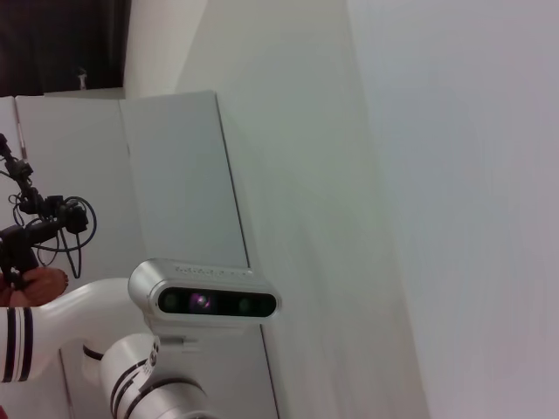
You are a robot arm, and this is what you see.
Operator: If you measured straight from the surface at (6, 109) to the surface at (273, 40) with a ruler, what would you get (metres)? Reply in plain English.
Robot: The actual distance between the surface at (6, 109) and the surface at (273, 40) is close to 1.011 m.
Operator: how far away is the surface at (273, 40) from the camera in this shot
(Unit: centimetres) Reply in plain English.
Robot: In this image, the depth of the surface at (273, 40) is roughly 153.6 cm.
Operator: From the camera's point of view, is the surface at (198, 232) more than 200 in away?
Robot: No.
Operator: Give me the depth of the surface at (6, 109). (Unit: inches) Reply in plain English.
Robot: The range from the camera to the surface at (6, 109) is 73.7 in.
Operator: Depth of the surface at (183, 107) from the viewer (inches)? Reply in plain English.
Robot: Looking through the camera, the surface at (183, 107) is about 82.5 in away.
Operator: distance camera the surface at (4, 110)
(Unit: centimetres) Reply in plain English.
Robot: The surface at (4, 110) lies at roughly 187.0 cm from the camera.
